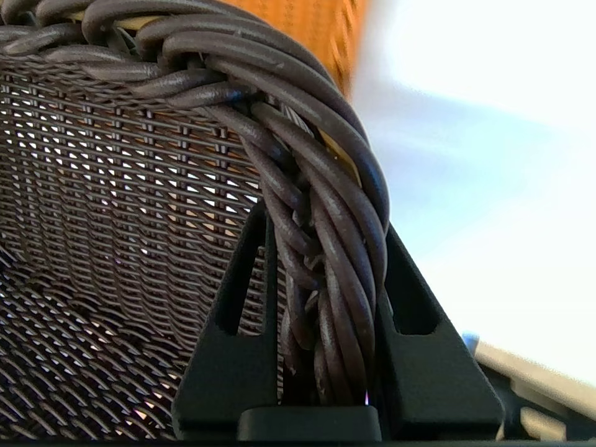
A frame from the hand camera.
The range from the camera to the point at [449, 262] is thirty-eight centimetres.
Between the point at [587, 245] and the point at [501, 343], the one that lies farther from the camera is the point at [501, 343].
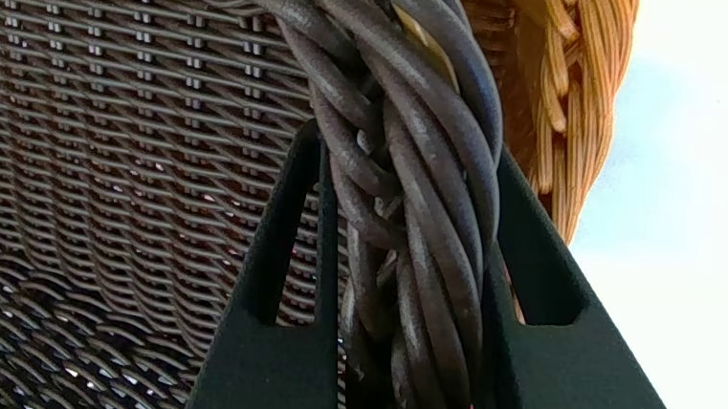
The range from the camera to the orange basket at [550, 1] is twelve centimetres.
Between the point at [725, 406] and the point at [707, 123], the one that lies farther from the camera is the point at [725, 406].
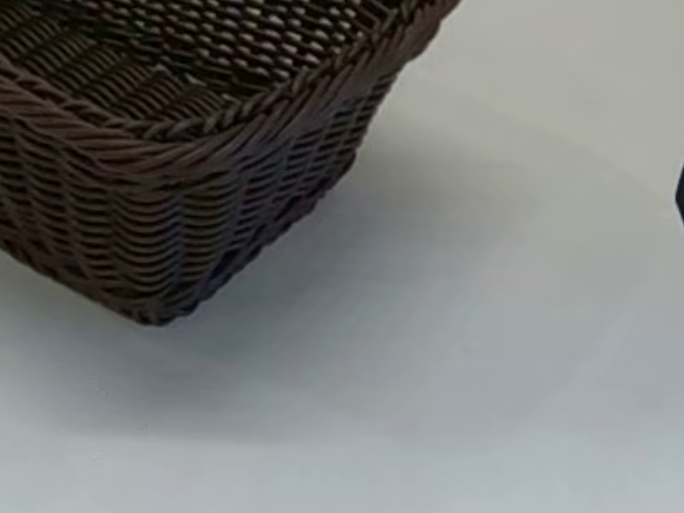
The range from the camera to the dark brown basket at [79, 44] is fifty-one centimetres.
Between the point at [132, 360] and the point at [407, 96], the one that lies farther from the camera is the point at [407, 96].
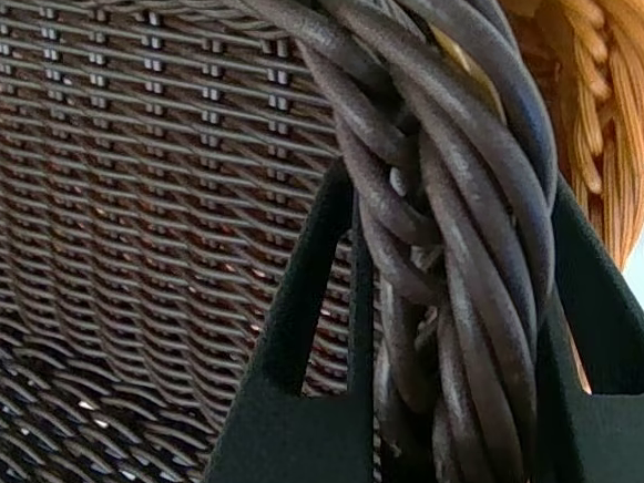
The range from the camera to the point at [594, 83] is thirteen centimetres.
